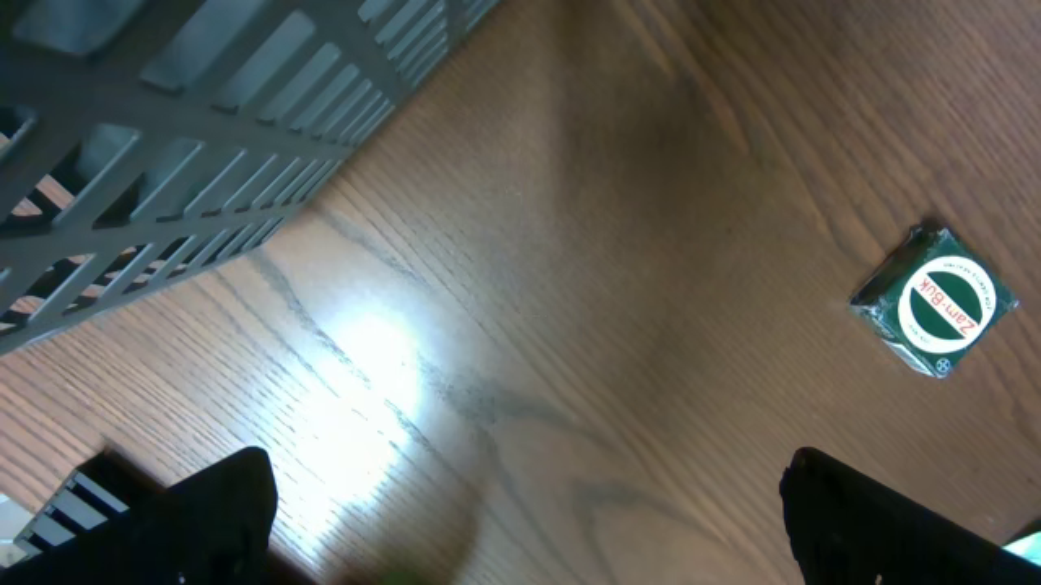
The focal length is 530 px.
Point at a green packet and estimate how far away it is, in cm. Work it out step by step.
Location: (931, 301)
Edges: (888, 257), (974, 344)
Apparent span = sqrt((974 - 888)^2 + (344 - 257)^2) = 122 px
Real span ≈ 6.8 cm
Depth = focal length * real span / apparent span = 530 * 6.8 / 122 = 29.5 cm
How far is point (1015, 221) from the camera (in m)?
0.32
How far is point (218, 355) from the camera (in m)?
0.31
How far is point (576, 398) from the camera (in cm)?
32.2
